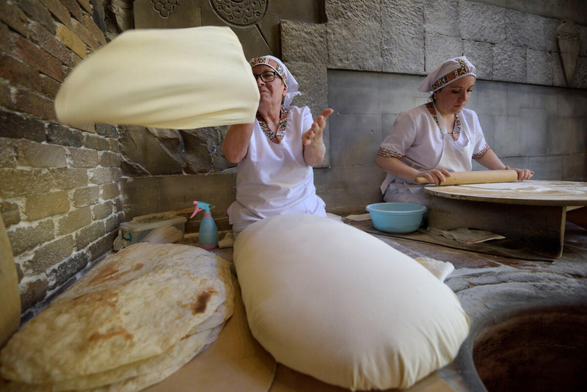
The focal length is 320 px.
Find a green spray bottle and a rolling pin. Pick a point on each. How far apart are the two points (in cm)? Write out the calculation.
Green spray bottle: at (206, 226), depth ≈ 153.0 cm
Rolling pin: at (475, 178), depth ≈ 152.1 cm
Gap in the image plane ≈ 130.5 cm
Depth gap = 153.0 - 152.1 = 0.9 cm
Distance = √(gap in the image plane² + depth gap²) = √(130.5² + 0.9²) = 130.5 cm
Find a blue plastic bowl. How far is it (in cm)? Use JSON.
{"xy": [396, 216], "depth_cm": 151.7}
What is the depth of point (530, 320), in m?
0.973
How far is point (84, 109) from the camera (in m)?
0.722
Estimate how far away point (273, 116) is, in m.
1.345
